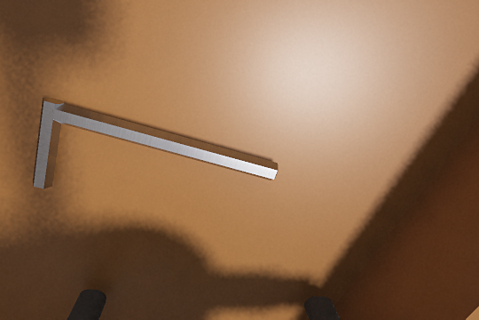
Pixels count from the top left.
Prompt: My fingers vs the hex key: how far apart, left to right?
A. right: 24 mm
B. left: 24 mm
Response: B. left: 24 mm

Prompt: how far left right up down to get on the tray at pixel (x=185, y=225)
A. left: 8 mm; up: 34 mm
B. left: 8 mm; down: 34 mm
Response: A. left: 8 mm; up: 34 mm

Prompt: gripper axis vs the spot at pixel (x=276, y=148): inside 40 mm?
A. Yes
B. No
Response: B. No

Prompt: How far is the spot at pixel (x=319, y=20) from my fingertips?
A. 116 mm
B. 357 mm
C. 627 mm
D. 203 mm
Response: A. 116 mm

